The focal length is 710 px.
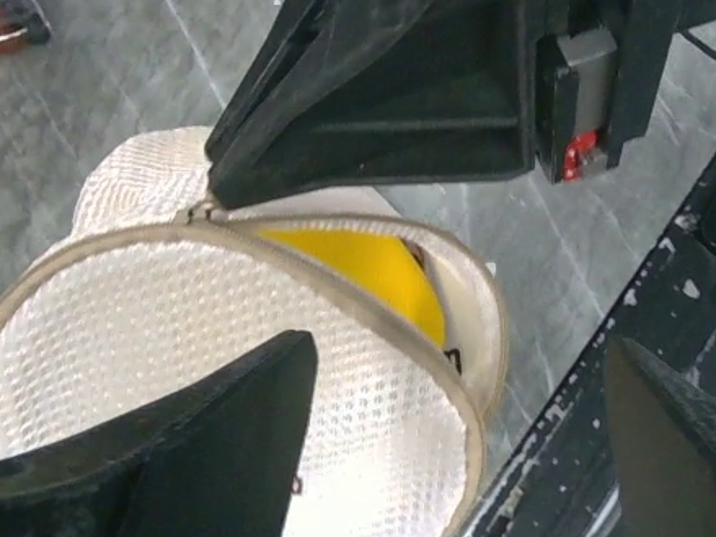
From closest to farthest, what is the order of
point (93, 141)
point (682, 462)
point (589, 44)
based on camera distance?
point (682, 462) → point (589, 44) → point (93, 141)

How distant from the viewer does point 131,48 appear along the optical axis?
37.1 centimetres

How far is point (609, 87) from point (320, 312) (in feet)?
0.334

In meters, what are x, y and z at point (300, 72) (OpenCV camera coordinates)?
(-0.011, -0.041, 0.150)

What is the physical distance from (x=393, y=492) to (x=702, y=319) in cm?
26.1

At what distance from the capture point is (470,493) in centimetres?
22.7

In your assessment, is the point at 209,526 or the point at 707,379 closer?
the point at 209,526

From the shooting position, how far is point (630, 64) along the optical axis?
0.129 m

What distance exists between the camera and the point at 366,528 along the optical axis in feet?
0.802

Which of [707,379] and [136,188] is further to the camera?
[707,379]

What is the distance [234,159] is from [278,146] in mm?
11

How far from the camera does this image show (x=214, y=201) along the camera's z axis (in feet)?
0.638

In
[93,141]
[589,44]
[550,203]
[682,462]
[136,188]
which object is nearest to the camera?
[682,462]

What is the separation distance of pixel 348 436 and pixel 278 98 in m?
0.115

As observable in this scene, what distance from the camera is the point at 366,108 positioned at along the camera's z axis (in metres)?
0.162

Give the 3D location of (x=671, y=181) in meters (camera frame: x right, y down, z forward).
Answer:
(0.191, -0.053, 0.406)

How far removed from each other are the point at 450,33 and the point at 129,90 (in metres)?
0.261

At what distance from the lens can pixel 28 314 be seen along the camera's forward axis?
217 mm

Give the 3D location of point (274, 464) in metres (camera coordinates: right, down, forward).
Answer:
(-0.014, 0.034, 0.126)

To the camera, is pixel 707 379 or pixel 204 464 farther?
pixel 707 379

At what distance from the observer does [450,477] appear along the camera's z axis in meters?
0.226

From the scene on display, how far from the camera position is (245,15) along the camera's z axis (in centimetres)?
37.9

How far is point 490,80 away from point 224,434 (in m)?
0.097
